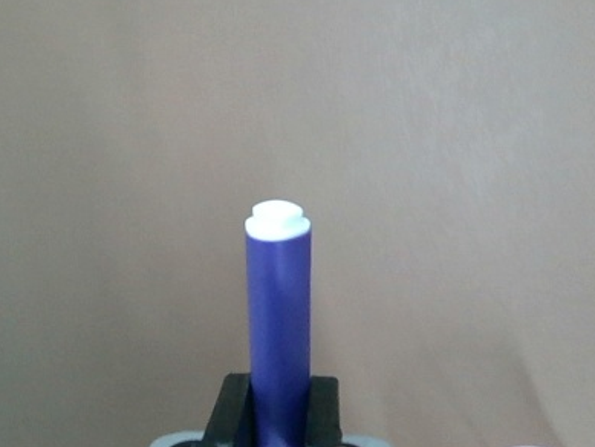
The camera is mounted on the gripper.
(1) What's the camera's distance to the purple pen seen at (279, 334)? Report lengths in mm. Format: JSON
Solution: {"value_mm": 143}
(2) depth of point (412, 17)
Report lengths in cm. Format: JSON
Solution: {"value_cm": 35}
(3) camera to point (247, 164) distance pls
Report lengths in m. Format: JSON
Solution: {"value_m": 0.37}
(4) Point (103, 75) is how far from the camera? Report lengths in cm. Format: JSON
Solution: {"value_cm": 37}
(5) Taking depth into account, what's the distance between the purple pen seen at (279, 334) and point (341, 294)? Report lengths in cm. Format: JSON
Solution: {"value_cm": 23}
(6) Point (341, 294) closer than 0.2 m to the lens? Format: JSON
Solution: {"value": false}
